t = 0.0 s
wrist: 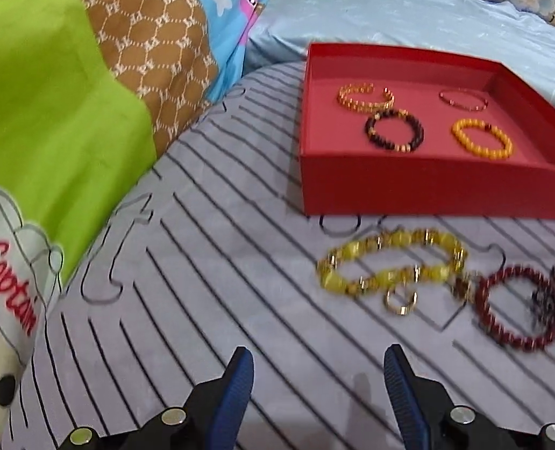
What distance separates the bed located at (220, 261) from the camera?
approx. 19.3 centimeters
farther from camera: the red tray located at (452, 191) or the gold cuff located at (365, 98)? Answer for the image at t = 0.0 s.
the gold cuff
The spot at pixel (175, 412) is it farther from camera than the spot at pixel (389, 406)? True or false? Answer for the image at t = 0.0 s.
false
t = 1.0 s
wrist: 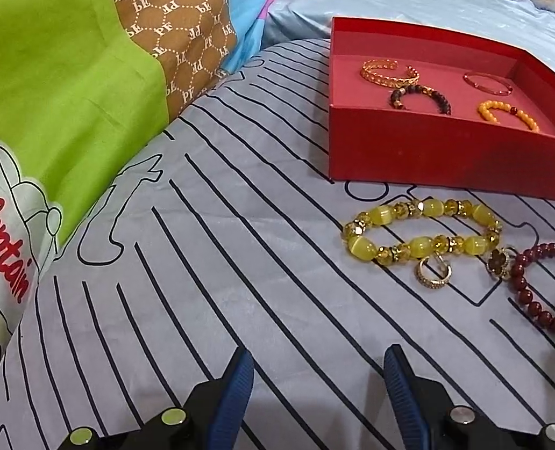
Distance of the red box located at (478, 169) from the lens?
approx. 16.5 centimeters
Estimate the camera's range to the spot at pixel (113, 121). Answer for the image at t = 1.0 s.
approx. 21.9 centimeters
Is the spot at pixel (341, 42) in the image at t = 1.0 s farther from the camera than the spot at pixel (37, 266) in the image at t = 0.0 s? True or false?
true
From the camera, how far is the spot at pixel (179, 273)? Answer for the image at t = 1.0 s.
approx. 15.7 centimeters
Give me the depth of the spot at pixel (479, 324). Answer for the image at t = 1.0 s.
approx. 12.4 centimeters
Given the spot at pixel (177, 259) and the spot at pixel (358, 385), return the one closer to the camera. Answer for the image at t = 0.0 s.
the spot at pixel (358, 385)
